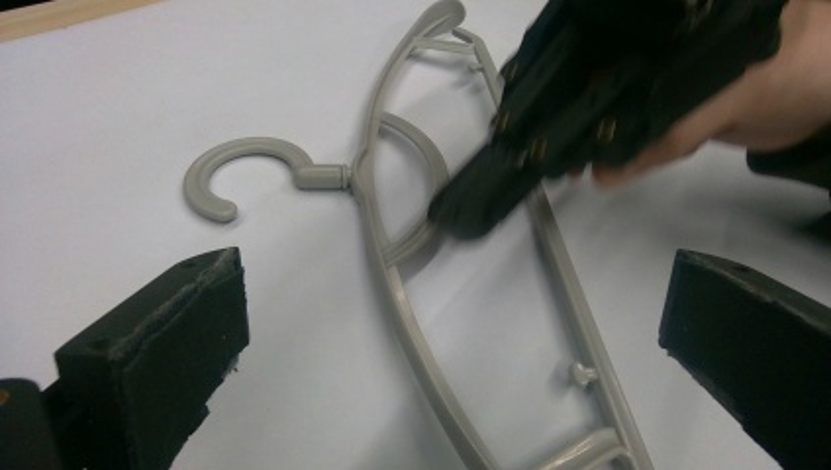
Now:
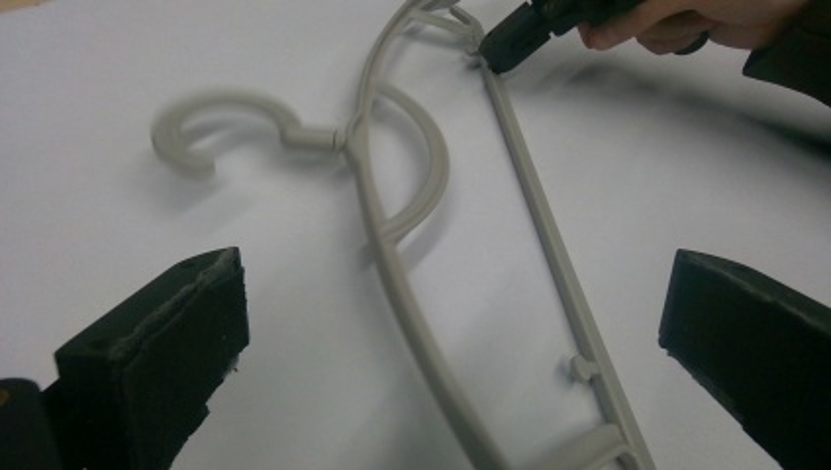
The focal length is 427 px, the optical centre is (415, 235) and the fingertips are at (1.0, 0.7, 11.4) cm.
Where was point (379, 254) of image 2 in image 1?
[379, 274]
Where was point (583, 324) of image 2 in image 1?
[582, 329]
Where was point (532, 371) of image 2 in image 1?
[527, 376]
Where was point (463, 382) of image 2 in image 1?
[455, 386]
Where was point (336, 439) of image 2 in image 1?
[341, 441]
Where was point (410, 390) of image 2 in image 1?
[408, 394]
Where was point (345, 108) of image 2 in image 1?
[352, 142]
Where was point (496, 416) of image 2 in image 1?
[488, 419]
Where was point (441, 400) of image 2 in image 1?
[434, 403]
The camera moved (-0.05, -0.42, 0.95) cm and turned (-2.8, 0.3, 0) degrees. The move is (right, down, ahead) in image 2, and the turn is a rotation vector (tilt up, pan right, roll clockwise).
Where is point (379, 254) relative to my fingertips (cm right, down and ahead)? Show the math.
Same point in image 1: (379, 274)
Lens distortion: small
Without the rotation = (379, 274) rotated by (2.8, -0.3, 0) degrees = (377, 253)
Disparity in x = 377 - 379 = -2 px, too small to triangulate
Depth by eye ≈ 19.8 cm
Right of the camera = (x - centre x) × depth / focal length = (379 - 415) × 19.8 / 427 = -1.7 cm
Down from the camera = (y - centre y) × depth / focal length = (254 - 235) × 19.8 / 427 = 0.9 cm
From the fingertips = (right, down, depth) - fingertips = (-1.7, 0.9, 19.8) - (1.0, 0.7, 11.4) = (-2.7, 0.2, 8.4) cm
Would closing now pinch that exact spot? no
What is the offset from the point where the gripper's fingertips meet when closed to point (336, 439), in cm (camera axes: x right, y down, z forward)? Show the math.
Same point in image 1: (341, 441)
Lens distortion: small
Without the rotation = (341, 441) rotated by (2.8, -0.3, 0) degrees = (340, 416)
Disparity in y = 416 - 439 = -23 px
Pixels from centre = 416 - 235 = 181 px
Depth = (focal length × move down - pixels from centre × move ahead) / disparity = (427 × (-0.42) - 181 × 0.95) / (-23) = (-179.34 - 171.95) / (-23) = -351.29 / (-23) = 15.3 cm
Right of the camera = (x - centre x) × depth / focal length = (336 - 415) × 15.3 / 427 = -2.8 cm
Down from the camera = (y - centre y) × depth / focal length = (439 - 235) × 15.3 / 427 = 7.3 cm
From the fingertips = (right, down, depth) - fingertips = (-2.8, 7.3, 15.3) - (1.0, 0.7, 11.4) = (-3.8, 6.6, 3.9) cm
Would closing now pinch that exact spot? no
